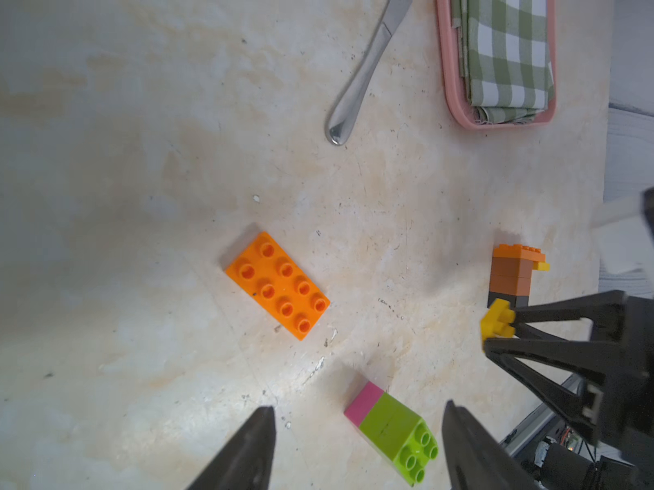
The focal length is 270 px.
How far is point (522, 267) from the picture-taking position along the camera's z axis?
27.6 cm

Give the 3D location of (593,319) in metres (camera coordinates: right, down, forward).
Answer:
(0.175, 0.046, 0.162)

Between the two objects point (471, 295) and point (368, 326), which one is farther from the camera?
point (471, 295)

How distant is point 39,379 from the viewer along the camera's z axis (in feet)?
0.421

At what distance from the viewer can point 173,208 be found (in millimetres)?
151

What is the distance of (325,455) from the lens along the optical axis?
200 mm

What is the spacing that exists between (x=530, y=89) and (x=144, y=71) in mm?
354

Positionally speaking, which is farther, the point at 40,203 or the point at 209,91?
the point at 209,91

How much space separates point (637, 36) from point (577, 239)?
0.364 m

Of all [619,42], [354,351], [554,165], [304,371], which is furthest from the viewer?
[619,42]

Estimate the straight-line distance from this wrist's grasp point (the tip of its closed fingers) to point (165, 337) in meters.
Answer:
0.110

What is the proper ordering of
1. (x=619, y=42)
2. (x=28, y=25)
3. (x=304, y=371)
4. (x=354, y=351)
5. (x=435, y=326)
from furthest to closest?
(x=619, y=42) → (x=435, y=326) → (x=354, y=351) → (x=304, y=371) → (x=28, y=25)

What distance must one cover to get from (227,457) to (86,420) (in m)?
0.113

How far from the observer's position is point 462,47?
24.4cm

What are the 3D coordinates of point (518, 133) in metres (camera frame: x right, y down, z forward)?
(0.234, -0.127, 0.320)

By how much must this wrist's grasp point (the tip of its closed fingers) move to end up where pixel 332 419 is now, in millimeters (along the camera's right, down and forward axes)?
(-5, 69, 111)

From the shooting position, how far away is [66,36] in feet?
0.432

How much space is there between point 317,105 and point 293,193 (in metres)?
0.058

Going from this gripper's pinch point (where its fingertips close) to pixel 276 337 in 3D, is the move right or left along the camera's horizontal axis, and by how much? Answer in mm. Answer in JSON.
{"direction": "left", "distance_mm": 41}

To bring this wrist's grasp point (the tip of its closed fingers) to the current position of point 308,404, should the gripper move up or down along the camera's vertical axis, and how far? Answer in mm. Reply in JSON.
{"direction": "down", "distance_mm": 51}

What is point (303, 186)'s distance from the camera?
18.6cm

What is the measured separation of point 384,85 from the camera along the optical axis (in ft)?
0.709

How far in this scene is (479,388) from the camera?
300mm

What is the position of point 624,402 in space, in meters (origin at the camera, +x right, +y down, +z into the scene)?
(0.153, 0.075, 0.122)

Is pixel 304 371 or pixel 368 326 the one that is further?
pixel 368 326

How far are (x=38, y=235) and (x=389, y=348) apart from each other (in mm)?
219

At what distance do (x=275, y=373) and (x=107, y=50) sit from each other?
17.7cm
